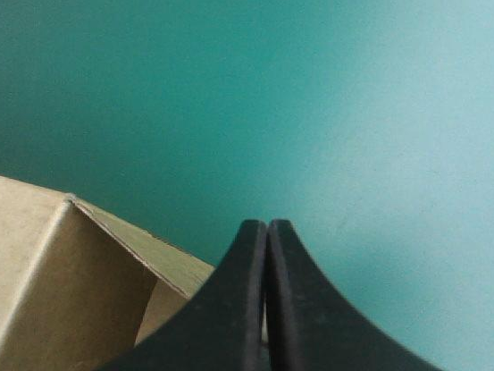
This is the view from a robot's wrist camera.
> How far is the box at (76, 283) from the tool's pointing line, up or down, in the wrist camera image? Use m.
0.039 m down
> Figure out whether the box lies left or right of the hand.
Left
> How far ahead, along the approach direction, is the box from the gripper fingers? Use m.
About 0.034 m
